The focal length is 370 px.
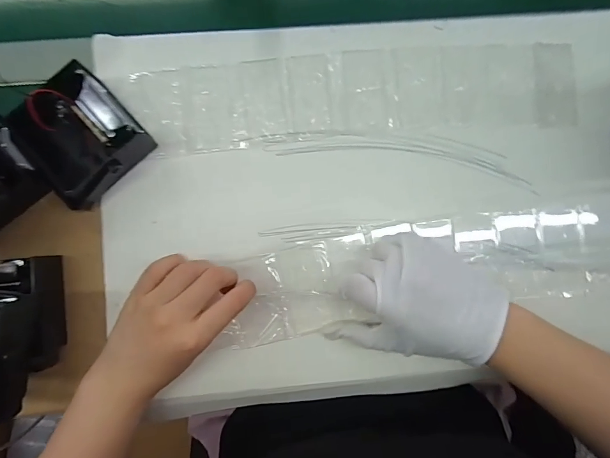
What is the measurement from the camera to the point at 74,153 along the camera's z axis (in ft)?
1.10

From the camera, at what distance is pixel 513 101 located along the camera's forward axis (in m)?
0.36

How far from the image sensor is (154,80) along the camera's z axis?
351 mm

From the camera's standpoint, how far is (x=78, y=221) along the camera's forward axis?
0.33m

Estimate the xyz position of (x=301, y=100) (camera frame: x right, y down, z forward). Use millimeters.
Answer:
(-4, -124, 356)

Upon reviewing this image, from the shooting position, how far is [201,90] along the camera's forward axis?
1.148 feet

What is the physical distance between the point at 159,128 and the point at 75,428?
0.857ft

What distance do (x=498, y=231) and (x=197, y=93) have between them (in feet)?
1.03

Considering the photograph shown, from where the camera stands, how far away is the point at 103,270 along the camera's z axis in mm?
338

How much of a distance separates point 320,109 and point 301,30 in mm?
80

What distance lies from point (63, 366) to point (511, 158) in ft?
1.52

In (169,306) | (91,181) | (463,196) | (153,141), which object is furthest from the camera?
(463,196)

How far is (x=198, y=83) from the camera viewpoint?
1.147 ft

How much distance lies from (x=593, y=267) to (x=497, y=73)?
210mm

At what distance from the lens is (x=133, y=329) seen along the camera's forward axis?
0.28 m

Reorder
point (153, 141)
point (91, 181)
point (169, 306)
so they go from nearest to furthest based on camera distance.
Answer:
point (169, 306), point (91, 181), point (153, 141)

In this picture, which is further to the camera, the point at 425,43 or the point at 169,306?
the point at 425,43

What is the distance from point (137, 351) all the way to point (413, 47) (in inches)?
14.63

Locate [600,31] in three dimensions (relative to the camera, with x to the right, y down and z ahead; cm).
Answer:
(29.9, -20.0, 37.2)

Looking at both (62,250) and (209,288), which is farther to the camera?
(62,250)

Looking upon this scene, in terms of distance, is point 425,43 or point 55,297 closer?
point 55,297

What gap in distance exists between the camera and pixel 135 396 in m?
0.29

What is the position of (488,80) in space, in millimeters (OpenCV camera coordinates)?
(182, -146, 364)
